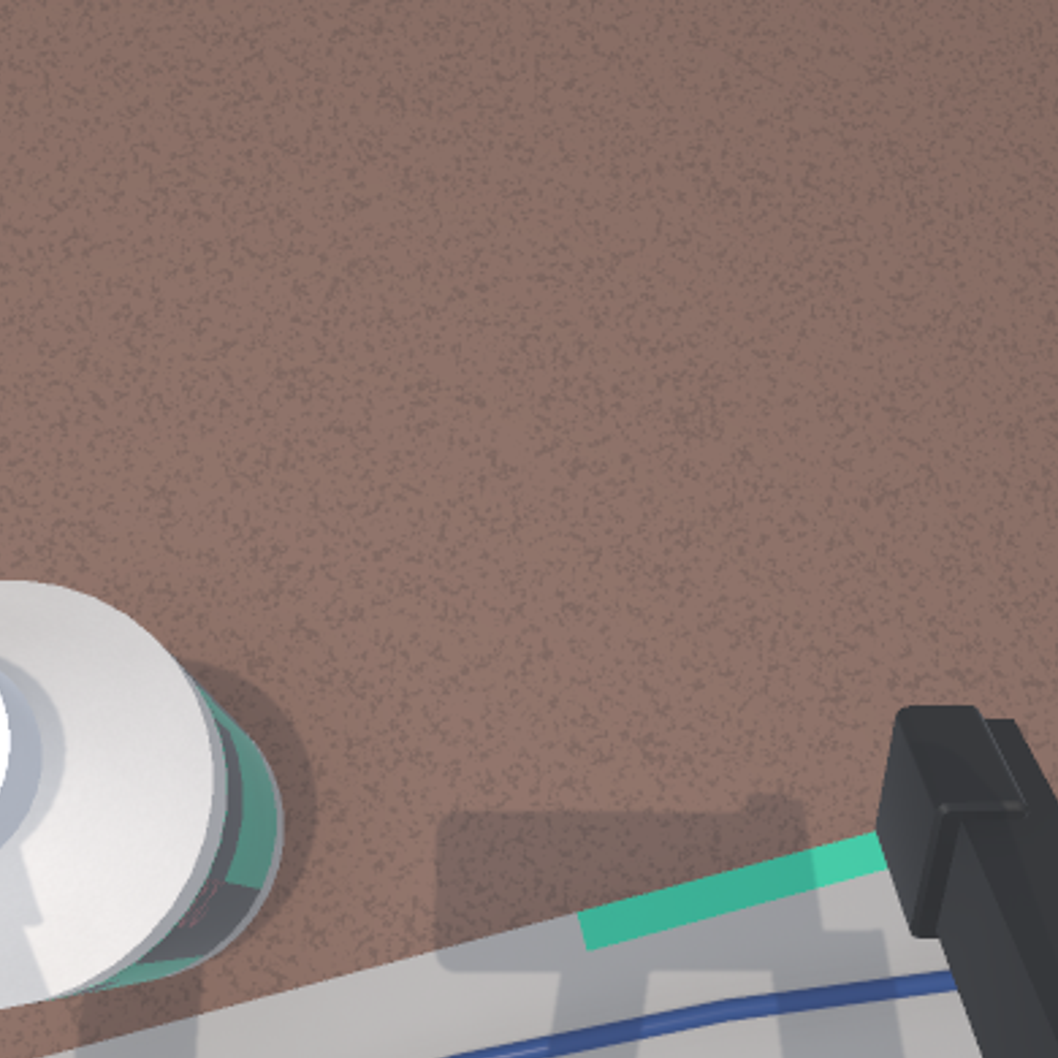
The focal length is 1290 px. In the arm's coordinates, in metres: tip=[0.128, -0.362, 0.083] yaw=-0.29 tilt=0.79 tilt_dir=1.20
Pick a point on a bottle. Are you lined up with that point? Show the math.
Bottle: at (33, 798)
Spot straight below the gripper: (406, 859)
Offset right in the picture ≈ -0.044 m
Offset up in the picture ≈ 0.001 m
Picture right, in the arm's axes = (cos(yaw), sin(yaw)) = (cos(-0.29), sin(-0.29)) = (0.958, -0.286)
Picture up, in the arm's axes = (-sin(yaw), cos(yaw)) = (0.286, 0.958)
Move = offset right × picture right + offset up × picture up = -0.044 × (0.958, -0.286) + 0.001 × (0.286, 0.958) = (-0.042, 0.014) m
Goal = tip + move = (0.128, -0.362) + (-0.042, 0.014) = (0.086, -0.348) m
Distance to move = √((-0.042)² + 0.014²) = 0.044 m
Lined up (within 0.02 m)? 0.044 ≥ 0.02, so no
